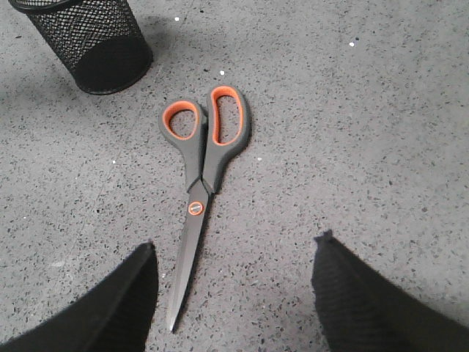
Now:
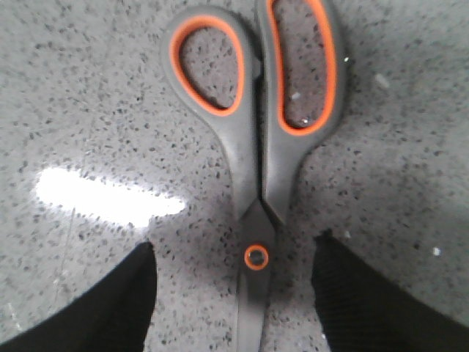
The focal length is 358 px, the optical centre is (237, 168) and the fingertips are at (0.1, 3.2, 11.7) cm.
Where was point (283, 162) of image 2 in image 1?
[213, 158]
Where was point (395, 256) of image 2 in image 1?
[282, 211]
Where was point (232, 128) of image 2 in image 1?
[188, 145]
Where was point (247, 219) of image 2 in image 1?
[192, 189]
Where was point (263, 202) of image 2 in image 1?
[202, 179]
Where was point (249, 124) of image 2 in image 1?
[197, 142]
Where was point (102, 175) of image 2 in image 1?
[117, 178]
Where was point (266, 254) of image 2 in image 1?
[201, 206]
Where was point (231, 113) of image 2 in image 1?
[189, 138]
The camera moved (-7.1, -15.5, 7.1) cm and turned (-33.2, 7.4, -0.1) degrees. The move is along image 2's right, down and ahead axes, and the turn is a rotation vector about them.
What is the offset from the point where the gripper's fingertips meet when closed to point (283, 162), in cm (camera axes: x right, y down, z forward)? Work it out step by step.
Match in image 1: (213, 158)
Lens distortion: small
Corrected for the turn = (213, 158) rotated by (33.2, -7.4, 0.1) degrees = (154, -84)
Disparity in y = -84 - 162 = -246 px
Pixels from centre = -84 - 168 = -252 px
Depth = (focal length * move down - pixels from centre * move ahead) / disparity = (358 * (-15.5) - (-252) * 7.1) / (-246) = (-5549 - (-1789.2)) / (-246) = -3759.8 / (-246) = 15.3 cm
Right of the camera = (x - centre x) * depth / focal length = (283 - 237) * 15.3 / 358 = 2.0 cm
Down from the camera = (y - centre y) * depth / focal length = (162 - 168) * 15.3 / 358 = -0.3 cm
Offset = (right, down, depth) - fingertips = (2.0, -0.3, 15.3) - (0.1, 3.2, 11.7) = (1.9, -3.5, 3.6) cm
Would the fingertips close on that exact spot? no
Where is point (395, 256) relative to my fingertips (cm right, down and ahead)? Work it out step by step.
Match in image 1: (282, 211)
Lens distortion: small
Corrected for the turn = (282, 211) rotated by (33.2, -7.4, 0.1) degrees = (237, -9)
Disparity in y = -9 - 256 = -265 px
Pixels from centre = -9 - 168 = -177 px
Depth = (focal length * move down - pixels from centre * move ahead) / disparity = (358 * (-15.5) - (-177) * 7.1) / (-265) = (-5549 - (-1256.7)) / (-265) = -4292.3 / (-265) = 16.2 cm
Right of the camera = (x - centre x) * depth / focal length = (395 - 237) * 16.2 / 358 = 7.1 cm
Down from the camera = (y - centre y) * depth / focal length = (256 - 168) * 16.2 / 358 = 4.0 cm
Offset = (right, down, depth) - fingertips = (7.1, 4.0, 16.2) - (0.1, 3.2, 11.7) = (7.0, 0.8, 4.5) cm
Would the fingertips close on that exact spot? no
